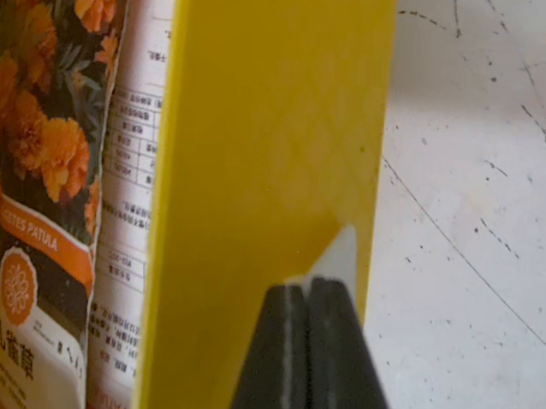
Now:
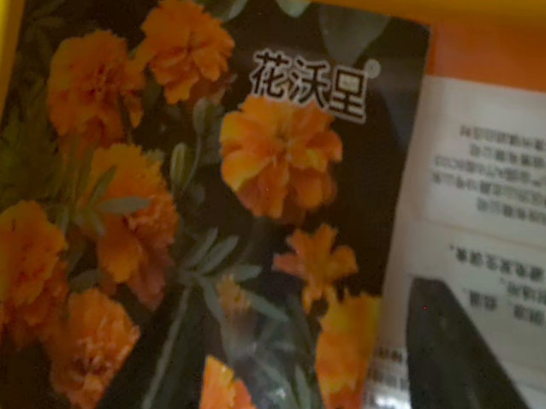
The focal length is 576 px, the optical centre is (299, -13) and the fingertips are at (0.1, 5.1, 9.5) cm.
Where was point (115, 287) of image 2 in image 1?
[32, 86]
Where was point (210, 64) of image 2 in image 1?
out of view
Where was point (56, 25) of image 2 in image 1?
out of view
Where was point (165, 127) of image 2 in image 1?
out of view
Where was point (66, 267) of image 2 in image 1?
[16, 82]
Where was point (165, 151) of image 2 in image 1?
[53, 2]
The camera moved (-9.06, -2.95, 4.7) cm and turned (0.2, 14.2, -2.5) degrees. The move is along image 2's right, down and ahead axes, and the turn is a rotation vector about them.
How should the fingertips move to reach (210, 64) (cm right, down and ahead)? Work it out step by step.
In image 1: out of view, so can't triangulate
Depth by eye: about 12.4 cm
Right of the camera: about -1.9 cm
Down from the camera: about 1.5 cm
From the fingertips = (right, down, depth) - fingertips = (-1.9, 1.5, 12.4) - (0.1, 5.1, 9.5) = (-2.0, -3.6, 2.9) cm
Between the fingers? no
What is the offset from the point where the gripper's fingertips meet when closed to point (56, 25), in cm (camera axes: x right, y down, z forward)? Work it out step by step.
In image 1: out of view, so can't triangulate
Depth by eye: about 14.5 cm
Right of the camera = (x - centre x) * depth / focal length = (56 - 299) * 14.5 / 576 = -6.1 cm
Down from the camera = (y - centre y) * depth / focal length = (25 - (-13)) * 14.5 / 576 = 1.0 cm
From the fingertips = (right, down, depth) - fingertips = (-6.1, 1.0, 14.5) - (0.1, 5.1, 9.5) = (-6.2, -4.1, 5.0) cm
Between the fingers? no
